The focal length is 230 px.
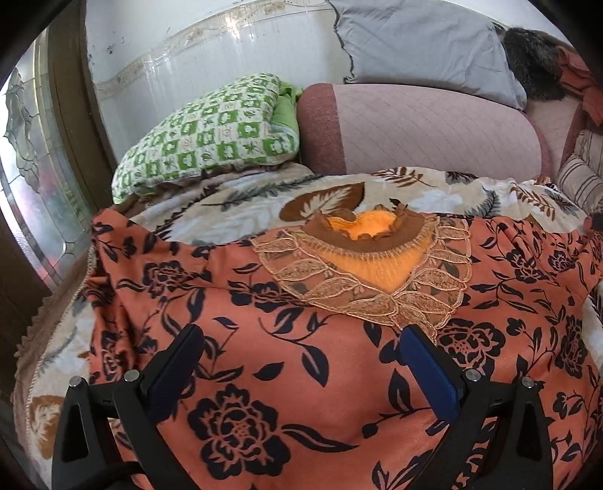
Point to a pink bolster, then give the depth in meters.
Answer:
(422, 128), 0.398 meters

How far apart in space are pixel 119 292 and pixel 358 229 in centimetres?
27.7

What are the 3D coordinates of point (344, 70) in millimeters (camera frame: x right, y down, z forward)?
(141, -599, 546)

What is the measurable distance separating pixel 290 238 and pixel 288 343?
0.476ft

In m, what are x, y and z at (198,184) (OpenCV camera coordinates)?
(-0.199, -0.143, 0.402)

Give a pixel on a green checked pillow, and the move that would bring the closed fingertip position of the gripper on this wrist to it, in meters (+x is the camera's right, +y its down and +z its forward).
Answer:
(211, 135), offset (-0.177, -0.279, 0.259)

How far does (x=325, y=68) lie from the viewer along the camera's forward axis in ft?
1.800

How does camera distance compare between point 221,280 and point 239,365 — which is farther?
point 221,280

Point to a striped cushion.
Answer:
[581,177]

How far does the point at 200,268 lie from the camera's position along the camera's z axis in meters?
0.258

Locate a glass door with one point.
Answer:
(26, 150)

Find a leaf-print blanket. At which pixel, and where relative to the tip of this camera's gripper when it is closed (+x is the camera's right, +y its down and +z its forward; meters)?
(241,203), offset (-0.102, -0.131, 0.257)

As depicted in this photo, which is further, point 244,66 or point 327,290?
point 244,66

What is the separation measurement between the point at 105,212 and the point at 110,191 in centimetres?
80.9

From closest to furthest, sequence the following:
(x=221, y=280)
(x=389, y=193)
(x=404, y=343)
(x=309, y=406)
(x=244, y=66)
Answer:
(x=404, y=343)
(x=309, y=406)
(x=221, y=280)
(x=389, y=193)
(x=244, y=66)

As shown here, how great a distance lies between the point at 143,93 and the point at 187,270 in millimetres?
930

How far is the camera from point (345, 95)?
429mm

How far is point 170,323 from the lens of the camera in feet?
0.578

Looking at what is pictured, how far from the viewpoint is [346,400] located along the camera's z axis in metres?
0.129

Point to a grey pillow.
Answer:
(415,41)

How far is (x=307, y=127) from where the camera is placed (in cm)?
46.3

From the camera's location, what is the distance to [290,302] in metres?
0.187

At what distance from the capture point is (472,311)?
15.5 cm
